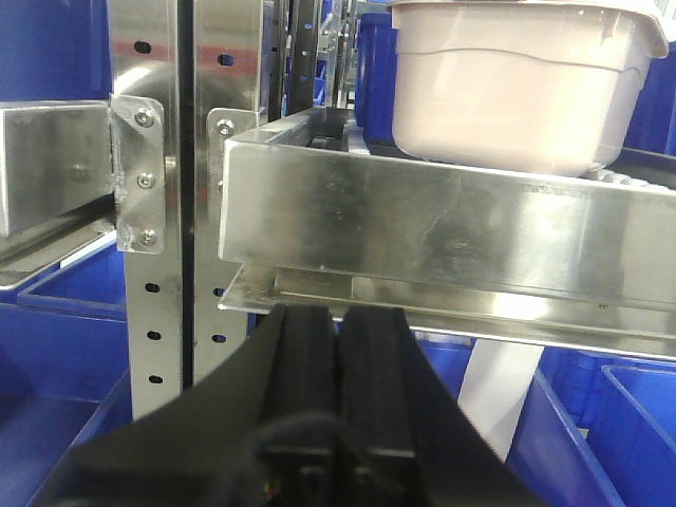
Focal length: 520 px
> Report the point-to-point distance between the surface at (150,315) and the surface at (254,166). (Unit: inches) Leave out the unit.
8.8
> Q: distance between the surface at (367,190) and the surface at (277,399)? (Unit: inches) Leave out the unit.
8.2
> What's the camera's distance to the surface at (337,373)? (Unit: inches) Leave out the unit.
3.4
> Say the depth of the surface at (316,416). (Unit: inches) Leave out the unit.
2.9
> Report the depth difference of the surface at (589,64) with respect to the surface at (367,190). (Unit: inches) Leave out the unit.
2.5
